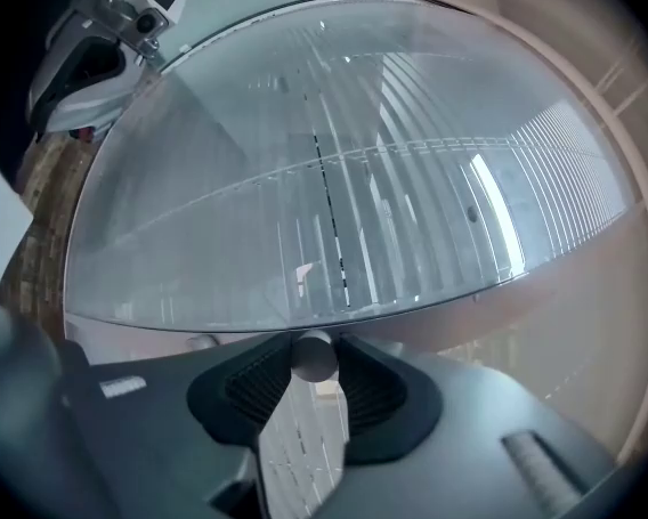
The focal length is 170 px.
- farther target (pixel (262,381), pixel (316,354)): Pixel (316,354)
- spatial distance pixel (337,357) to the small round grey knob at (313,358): 1.5 centimeters
